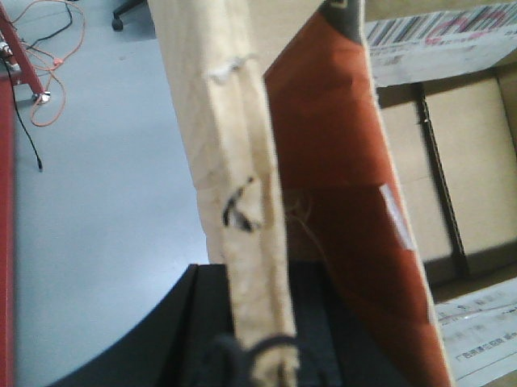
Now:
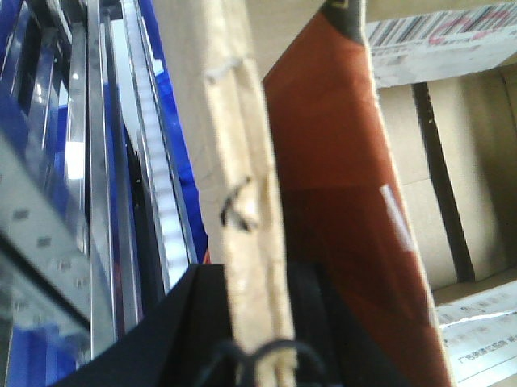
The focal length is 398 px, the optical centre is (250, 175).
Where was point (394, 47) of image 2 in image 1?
[391, 47]
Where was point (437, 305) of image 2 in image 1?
[435, 303]
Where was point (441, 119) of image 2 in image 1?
[436, 119]
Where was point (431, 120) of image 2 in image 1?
[427, 120]
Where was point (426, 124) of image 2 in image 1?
[421, 124]
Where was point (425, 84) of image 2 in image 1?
[420, 84]
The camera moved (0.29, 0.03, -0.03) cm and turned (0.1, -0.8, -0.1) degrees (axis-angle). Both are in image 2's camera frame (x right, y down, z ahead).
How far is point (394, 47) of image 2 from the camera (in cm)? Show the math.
Match in image 1: (391, 47)
Lens distortion: small
With the camera's turn undone = (391, 47) rotated by (-0.1, 0.8, 0.1) degrees = (397, 47)
Disparity in x = 397 - 394 = 3 px, too small to triangulate
Depth by eye ~ 23.0 cm
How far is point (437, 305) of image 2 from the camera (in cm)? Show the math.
Match in image 1: (435, 303)
Lens distortion: small
With the camera's turn undone = (435, 303) rotated by (-0.1, 0.8, 0.1) degrees = (442, 305)
Disparity in x = 442 - 437 = 5 px, too small to triangulate
Depth by eye ~ 25.5 cm
